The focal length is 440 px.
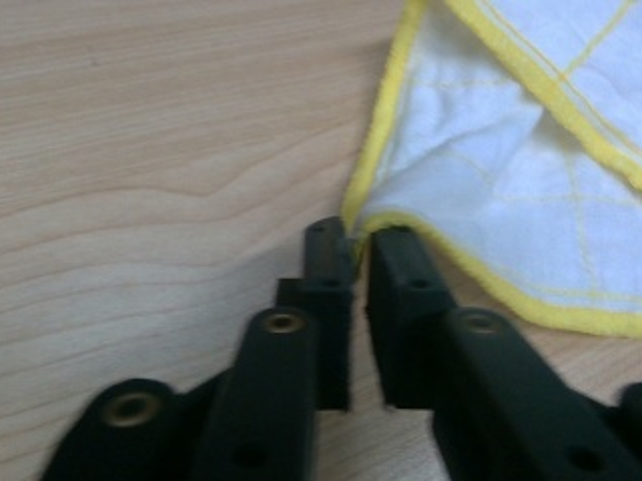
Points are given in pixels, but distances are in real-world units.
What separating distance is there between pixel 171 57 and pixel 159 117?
0.099 feet

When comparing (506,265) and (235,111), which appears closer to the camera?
(506,265)

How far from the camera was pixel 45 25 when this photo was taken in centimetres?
17.0

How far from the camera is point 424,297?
0.075 meters

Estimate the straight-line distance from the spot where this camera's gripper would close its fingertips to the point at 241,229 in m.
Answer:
0.041

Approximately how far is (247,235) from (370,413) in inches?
2.46

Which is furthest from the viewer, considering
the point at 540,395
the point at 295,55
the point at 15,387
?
the point at 295,55

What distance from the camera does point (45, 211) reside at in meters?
0.134

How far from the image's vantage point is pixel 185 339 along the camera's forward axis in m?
0.119

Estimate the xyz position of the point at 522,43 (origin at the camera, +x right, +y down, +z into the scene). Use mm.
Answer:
(70, -69, 151)

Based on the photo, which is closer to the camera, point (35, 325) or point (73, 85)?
point (35, 325)

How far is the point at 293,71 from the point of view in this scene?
0.167 meters

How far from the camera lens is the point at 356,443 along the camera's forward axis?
0.362ft

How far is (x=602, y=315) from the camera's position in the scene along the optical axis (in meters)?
0.117

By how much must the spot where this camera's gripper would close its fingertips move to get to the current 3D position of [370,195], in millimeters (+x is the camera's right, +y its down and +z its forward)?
(6, -21, 12)

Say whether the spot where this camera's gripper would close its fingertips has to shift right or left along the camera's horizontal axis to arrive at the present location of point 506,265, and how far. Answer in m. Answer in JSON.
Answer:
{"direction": "right", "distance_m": 0.043}

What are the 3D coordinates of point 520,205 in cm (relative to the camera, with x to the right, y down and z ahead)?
(6.1, -1.1, 13.4)

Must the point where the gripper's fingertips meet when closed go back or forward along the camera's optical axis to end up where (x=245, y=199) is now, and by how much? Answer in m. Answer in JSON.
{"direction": "forward", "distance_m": 0.027}

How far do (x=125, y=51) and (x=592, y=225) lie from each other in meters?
0.176

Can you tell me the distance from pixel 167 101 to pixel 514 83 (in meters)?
0.124

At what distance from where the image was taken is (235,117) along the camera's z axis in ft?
0.509

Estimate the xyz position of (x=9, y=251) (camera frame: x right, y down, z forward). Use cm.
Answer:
(-9.3, 0.3, 12.7)

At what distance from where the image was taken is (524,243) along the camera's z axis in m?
0.127

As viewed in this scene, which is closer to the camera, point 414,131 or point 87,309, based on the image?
point 87,309

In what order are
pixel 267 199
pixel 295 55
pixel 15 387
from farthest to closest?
pixel 295 55, pixel 267 199, pixel 15 387

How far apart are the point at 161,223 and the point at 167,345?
3.9cm
